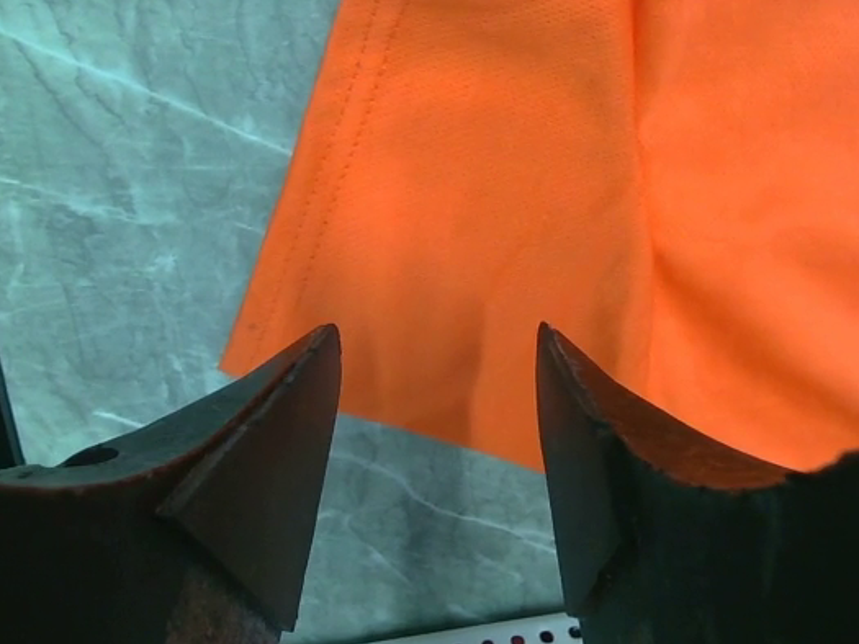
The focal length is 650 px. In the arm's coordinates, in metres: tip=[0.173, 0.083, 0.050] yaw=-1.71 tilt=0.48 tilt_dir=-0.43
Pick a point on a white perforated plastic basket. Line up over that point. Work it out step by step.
White perforated plastic basket: at (522, 631)
Spot straight below the gripper: (419, 266)
Gap right in the picture: about 0.034 m
Gap up in the picture: about -0.152 m
Picture right, in the arm's axes = (cos(yaw), sin(yaw)) = (cos(-1.71), sin(-1.71)) = (-0.139, -0.990)
Picture up, in the arm's axes = (-sin(yaw), cos(yaw)) = (0.990, -0.139)
Move = gap right * picture right + gap up * picture up = 0.034 * (-0.139, -0.990) + (-0.152) * (0.990, -0.139) = (-0.155, -0.013) m
Target = tip + move = (0.173, 0.083) + (-0.155, -0.013) = (0.018, 0.070) m
Distance to move = sqrt((-0.155)^2 + (-0.013)^2) = 0.156 m
Lined up already (within 0.02 m)? 0.156 >= 0.02, so no
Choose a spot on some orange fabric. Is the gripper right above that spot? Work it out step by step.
Orange fabric: at (665, 133)
Spot straight below the gripper: (419, 266)
Gap right in the picture: about 0.071 m
Gap up in the picture: about 0.036 m
Picture right, in the arm's axes = (cos(yaw), sin(yaw)) = (cos(-1.71), sin(-1.71)) = (-0.139, -0.990)
Picture up, in the arm's axes = (-sin(yaw), cos(yaw)) = (0.990, -0.139)
Move = gap right * picture right + gap up * picture up = 0.071 * (-0.139, -0.990) + 0.036 * (0.990, -0.139) = (0.026, -0.075) m
Target = tip + move = (0.173, 0.083) + (0.026, -0.075) = (0.199, 0.008) m
Distance to move = sqrt(0.026^2 + (-0.075)^2) = 0.079 m
Lined up (within 0.02 m)? 0.079 >= 0.02, so no
